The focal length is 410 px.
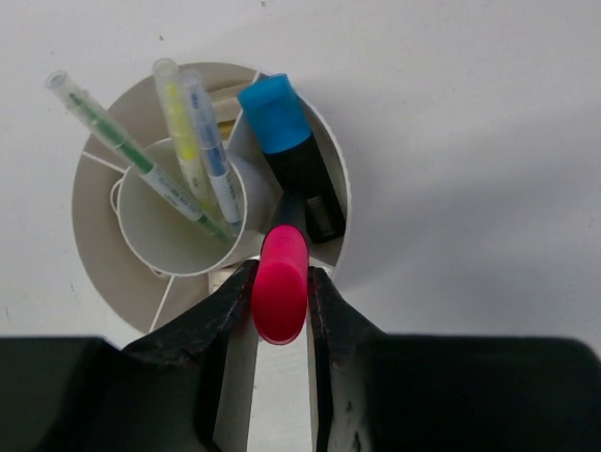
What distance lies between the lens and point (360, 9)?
28.2 centimetres

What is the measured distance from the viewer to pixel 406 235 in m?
0.280

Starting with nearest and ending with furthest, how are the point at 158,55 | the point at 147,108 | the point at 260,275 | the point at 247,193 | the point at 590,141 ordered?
the point at 260,275, the point at 247,193, the point at 147,108, the point at 590,141, the point at 158,55

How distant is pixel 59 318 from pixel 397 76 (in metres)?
0.315

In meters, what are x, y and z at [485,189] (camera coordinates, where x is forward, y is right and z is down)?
(0.272, 0.123, -0.024)

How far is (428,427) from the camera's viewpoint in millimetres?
30

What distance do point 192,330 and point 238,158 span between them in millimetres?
118

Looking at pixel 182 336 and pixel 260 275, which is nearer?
pixel 182 336

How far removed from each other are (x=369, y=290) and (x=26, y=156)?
28.8cm

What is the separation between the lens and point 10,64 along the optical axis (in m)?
0.324

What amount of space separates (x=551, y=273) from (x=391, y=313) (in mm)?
107

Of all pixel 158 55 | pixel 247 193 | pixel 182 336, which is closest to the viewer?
pixel 182 336

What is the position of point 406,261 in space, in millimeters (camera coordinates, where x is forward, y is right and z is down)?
(280, 73, 24)

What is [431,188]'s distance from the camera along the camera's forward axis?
0.908 feet

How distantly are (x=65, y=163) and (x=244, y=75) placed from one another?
19.4cm

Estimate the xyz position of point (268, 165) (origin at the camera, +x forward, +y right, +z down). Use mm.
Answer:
(210, -17, -31)

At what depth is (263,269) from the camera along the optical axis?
117 mm

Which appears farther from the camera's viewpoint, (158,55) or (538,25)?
(158,55)

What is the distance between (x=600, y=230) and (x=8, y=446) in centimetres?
31.7

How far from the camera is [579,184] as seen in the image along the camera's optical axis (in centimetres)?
26.3

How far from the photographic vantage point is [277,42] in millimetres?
291

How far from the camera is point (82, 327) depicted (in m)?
0.319

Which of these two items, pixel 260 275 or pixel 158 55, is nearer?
pixel 260 275
